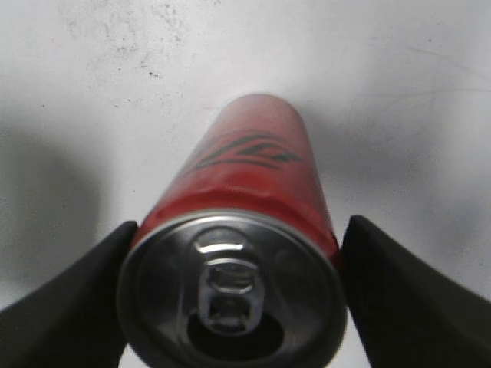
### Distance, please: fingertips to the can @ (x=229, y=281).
35 mm

